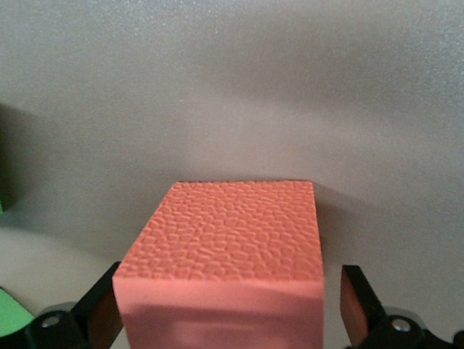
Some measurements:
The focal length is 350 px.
Query: Give me the fingertip distance to the orange cube at pixel (231, 245). No need to be exact.
Result: 6 cm.
